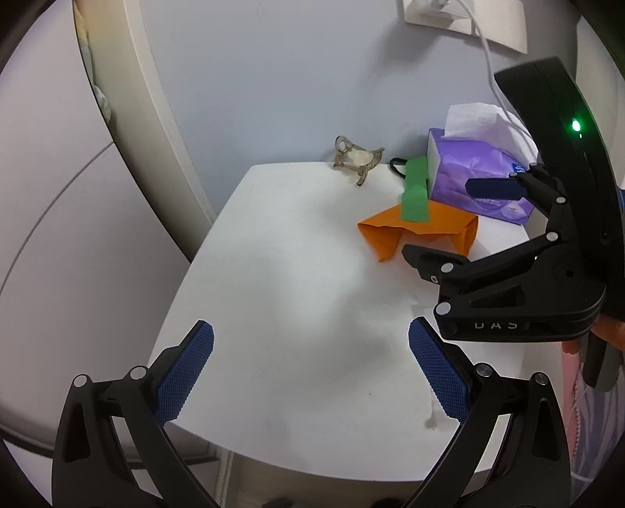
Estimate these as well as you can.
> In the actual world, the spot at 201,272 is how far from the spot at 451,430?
25.4cm
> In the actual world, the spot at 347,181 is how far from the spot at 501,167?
18.5cm
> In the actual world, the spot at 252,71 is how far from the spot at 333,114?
12.0cm
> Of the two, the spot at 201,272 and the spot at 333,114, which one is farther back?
the spot at 333,114
